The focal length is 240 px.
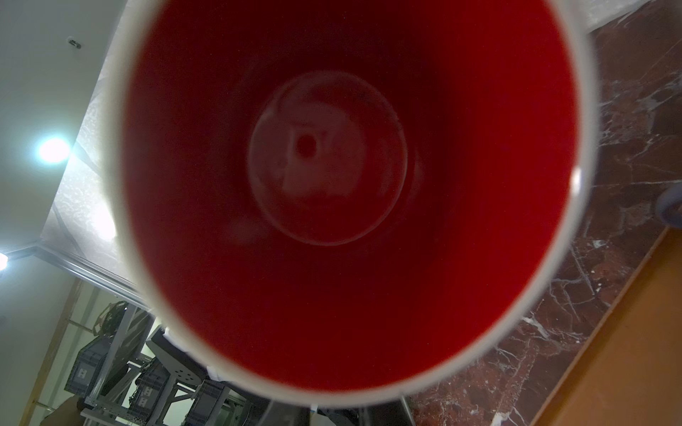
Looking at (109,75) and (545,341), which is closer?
(109,75)

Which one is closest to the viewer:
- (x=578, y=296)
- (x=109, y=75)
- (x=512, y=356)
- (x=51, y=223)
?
(x=109, y=75)

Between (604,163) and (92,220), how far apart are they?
109.6cm

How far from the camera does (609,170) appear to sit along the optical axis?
300mm

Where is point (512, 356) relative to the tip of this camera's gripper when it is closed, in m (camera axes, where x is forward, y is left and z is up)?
(0.208, -0.228, -0.117)

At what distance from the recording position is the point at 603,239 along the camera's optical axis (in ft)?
0.892

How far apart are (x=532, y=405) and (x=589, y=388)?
60mm

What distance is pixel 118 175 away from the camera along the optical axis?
0.049 m

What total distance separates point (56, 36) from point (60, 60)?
0.122 metres

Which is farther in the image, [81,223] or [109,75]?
[81,223]

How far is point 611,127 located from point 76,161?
1.123m

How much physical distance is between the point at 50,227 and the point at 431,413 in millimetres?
1027

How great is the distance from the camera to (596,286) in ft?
0.846

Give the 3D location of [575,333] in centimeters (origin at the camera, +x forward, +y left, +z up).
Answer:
(25.5, -25.9, -11.8)

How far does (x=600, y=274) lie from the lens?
259 millimetres

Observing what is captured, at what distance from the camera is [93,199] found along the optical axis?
670mm

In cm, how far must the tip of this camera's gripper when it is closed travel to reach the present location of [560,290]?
33.8

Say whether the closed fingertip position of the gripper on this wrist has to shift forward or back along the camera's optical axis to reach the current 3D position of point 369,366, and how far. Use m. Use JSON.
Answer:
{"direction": "back", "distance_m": 0.036}

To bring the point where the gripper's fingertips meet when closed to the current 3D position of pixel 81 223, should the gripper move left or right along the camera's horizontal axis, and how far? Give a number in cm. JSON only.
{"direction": "left", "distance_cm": 70.8}

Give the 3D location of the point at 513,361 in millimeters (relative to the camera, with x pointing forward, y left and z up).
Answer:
(297, -226, -171)

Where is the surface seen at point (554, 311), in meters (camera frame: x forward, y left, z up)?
(0.283, -0.263, -0.106)

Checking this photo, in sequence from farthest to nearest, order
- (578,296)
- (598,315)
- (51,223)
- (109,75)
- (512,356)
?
(51,223) > (512,356) > (578,296) > (598,315) > (109,75)

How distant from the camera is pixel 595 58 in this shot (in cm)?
40.1

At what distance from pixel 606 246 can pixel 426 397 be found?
1.032 feet

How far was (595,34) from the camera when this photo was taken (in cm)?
42.5

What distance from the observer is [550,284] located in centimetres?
30.1
